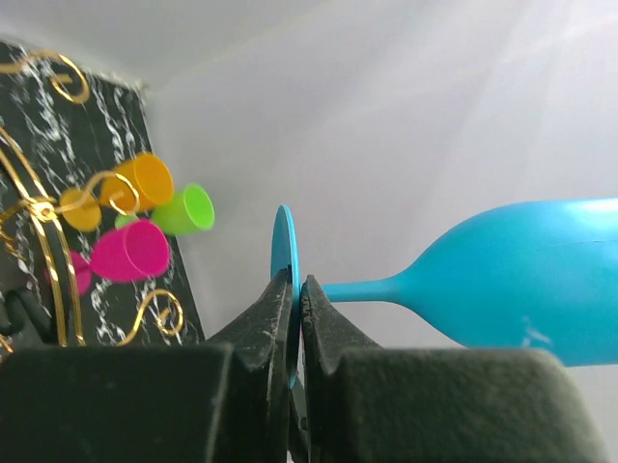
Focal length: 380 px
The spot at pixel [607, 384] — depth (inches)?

24.5in.

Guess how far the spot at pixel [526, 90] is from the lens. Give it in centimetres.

Around 62.3cm.

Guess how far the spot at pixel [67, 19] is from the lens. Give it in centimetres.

It's about 63.0cm away.

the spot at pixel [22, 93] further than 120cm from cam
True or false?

false

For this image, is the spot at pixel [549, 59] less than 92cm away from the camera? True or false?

true

